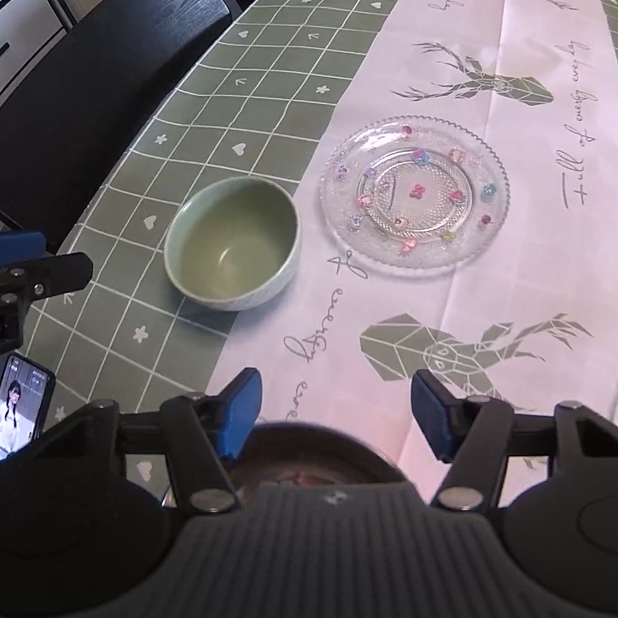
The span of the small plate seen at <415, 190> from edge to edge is 0.16 meters.
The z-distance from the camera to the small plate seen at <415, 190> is 0.34 meters.
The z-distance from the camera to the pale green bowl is 0.33 meters.
